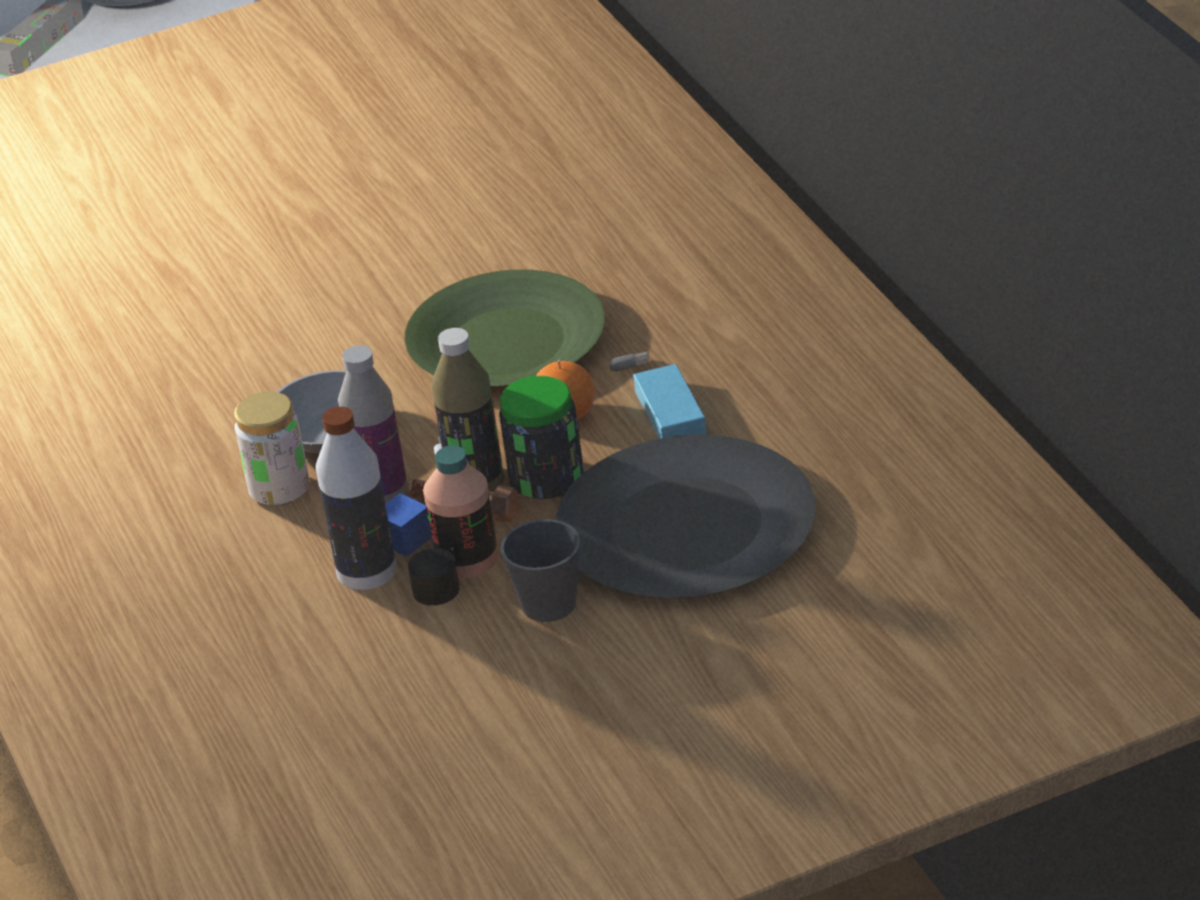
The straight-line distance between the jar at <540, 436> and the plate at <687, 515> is 0.17 metres.
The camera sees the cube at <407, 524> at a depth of 3.35 metres.
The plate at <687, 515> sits 3.37 metres from the camera.
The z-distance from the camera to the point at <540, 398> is 3.38 metres.
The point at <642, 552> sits 3.33 metres from the camera.
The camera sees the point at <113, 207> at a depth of 3.96 metres.
